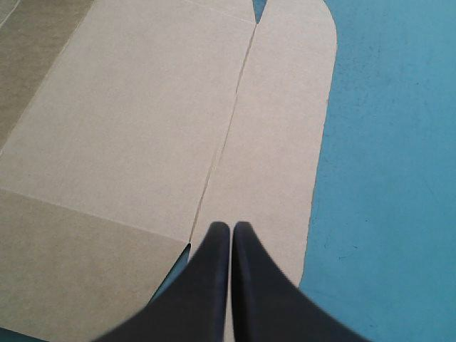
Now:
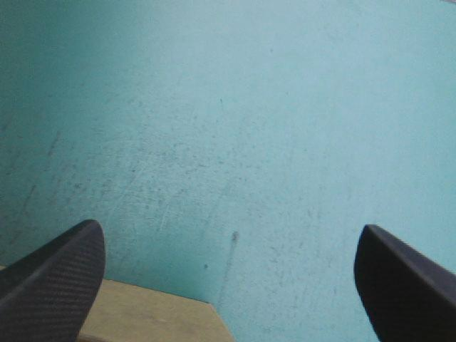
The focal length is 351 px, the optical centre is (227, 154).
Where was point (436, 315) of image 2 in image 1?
on the gripper
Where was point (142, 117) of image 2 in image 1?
out of view
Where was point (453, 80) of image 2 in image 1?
out of view
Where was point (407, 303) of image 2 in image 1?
on the gripper
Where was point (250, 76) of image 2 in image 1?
out of view
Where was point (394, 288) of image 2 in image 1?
on the gripper
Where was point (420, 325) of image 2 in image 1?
on the gripper
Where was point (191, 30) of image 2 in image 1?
out of view
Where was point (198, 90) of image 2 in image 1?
out of view
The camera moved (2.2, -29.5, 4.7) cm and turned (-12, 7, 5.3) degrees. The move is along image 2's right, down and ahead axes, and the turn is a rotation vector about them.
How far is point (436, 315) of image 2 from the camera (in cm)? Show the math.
In image 1: it moves with the camera, so can't triangulate
Depth by eye ≈ 7.9 cm
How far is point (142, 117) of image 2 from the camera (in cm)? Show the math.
In image 1: out of view, so can't triangulate
Depth by eye ≈ 36.2 cm
